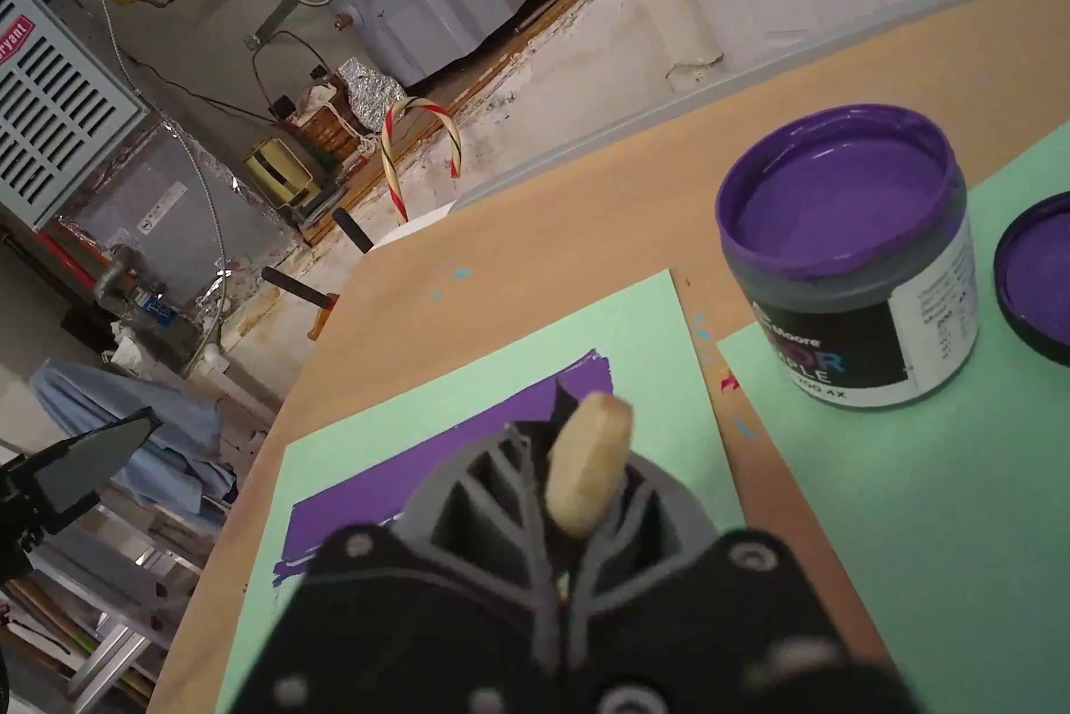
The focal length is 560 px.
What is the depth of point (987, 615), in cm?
12.5
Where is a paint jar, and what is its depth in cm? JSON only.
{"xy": [843, 222], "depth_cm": 16.2}
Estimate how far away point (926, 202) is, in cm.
14.5
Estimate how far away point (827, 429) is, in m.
0.187
